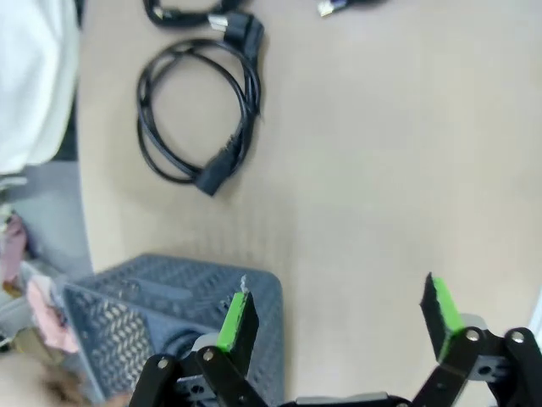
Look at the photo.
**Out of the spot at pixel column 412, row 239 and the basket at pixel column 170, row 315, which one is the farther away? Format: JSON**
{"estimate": "spot at pixel column 412, row 239"}

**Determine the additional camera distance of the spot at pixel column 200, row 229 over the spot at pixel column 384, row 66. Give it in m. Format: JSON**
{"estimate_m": 0.097}

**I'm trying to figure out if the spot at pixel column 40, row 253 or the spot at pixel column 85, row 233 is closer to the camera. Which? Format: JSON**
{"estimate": "spot at pixel column 85, row 233"}

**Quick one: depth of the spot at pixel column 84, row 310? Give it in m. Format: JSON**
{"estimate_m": 0.297}

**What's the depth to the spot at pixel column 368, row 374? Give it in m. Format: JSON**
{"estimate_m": 0.313}

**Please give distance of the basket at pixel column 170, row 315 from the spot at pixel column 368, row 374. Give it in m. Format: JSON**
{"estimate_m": 0.240}

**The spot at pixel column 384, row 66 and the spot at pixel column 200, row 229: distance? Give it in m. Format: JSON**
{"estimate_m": 0.256}

